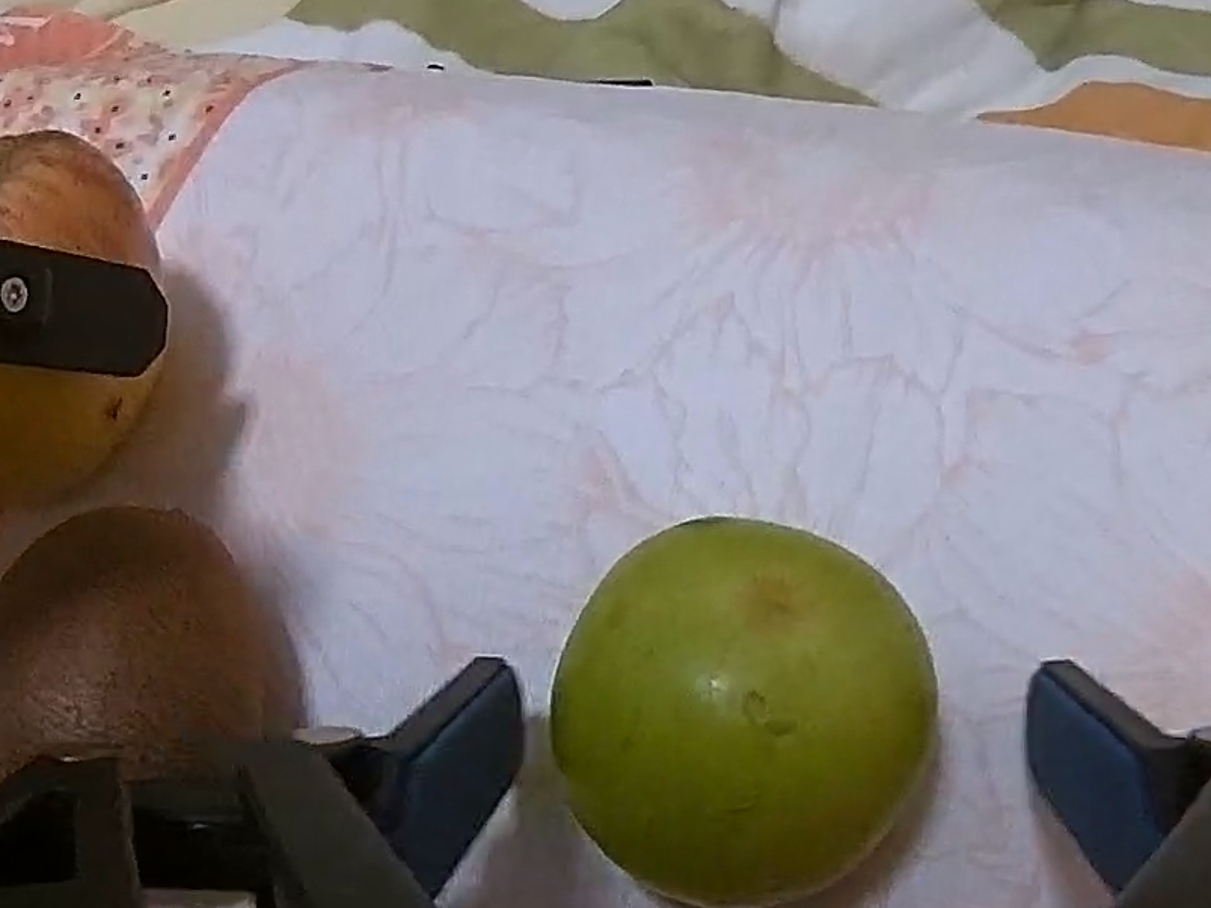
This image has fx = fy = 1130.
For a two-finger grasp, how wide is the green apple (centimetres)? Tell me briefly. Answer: Approximately 5.1 centimeters.
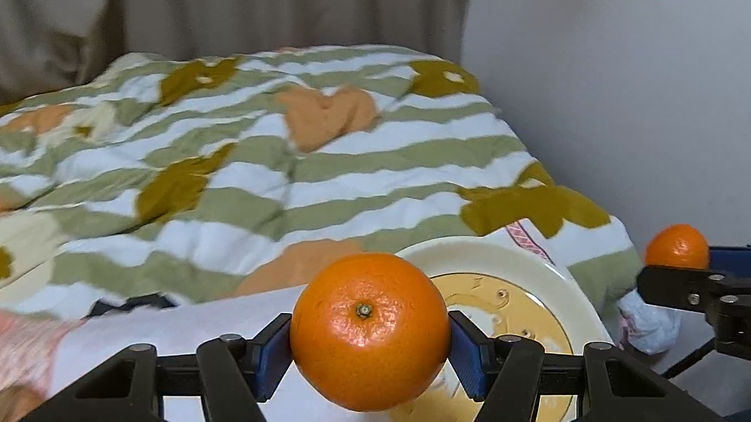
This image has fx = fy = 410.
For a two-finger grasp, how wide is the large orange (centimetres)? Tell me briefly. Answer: Approximately 5.3 centimeters.
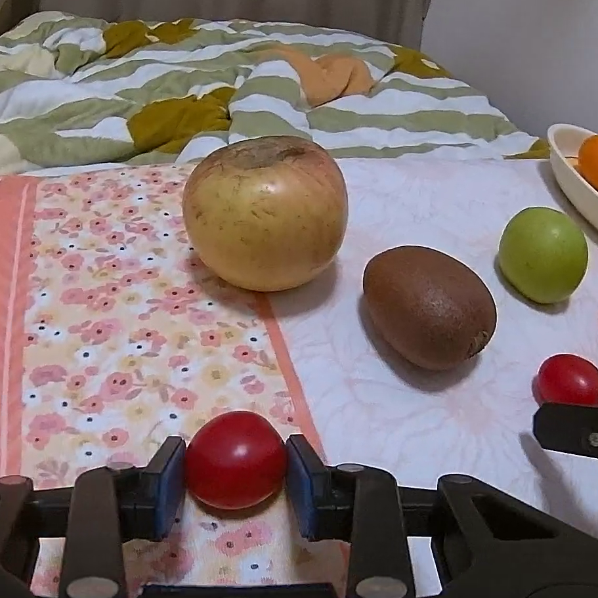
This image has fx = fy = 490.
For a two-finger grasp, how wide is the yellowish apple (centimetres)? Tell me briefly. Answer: Approximately 6.9 centimeters.
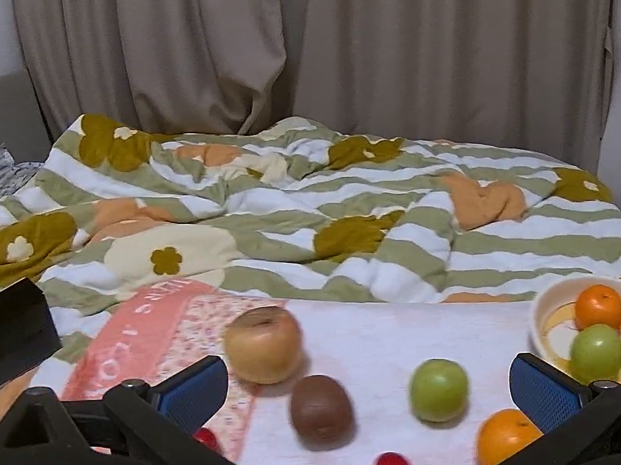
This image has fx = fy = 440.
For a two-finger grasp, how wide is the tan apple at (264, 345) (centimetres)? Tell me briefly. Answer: Approximately 7.0 centimeters.
